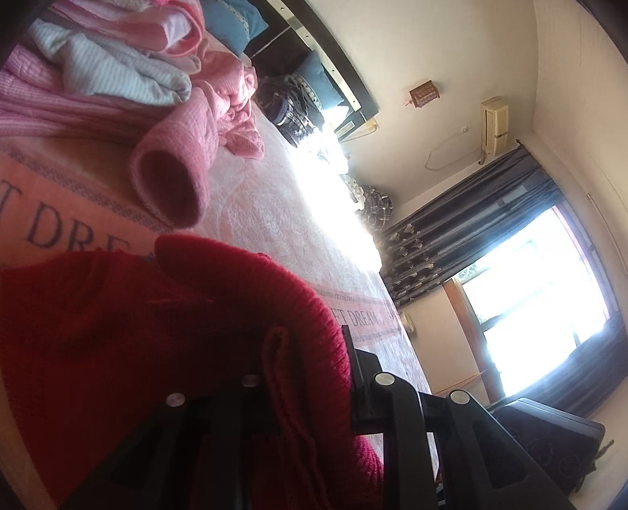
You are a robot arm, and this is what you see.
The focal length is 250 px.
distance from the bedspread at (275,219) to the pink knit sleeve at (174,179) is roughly 29.8 cm
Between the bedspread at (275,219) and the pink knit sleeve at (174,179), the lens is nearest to the pink knit sleeve.
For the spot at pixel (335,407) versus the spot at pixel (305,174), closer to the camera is the spot at pixel (335,407).
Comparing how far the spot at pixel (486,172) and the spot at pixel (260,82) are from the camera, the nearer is the spot at pixel (260,82).
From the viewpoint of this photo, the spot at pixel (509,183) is 224.6 cm away.
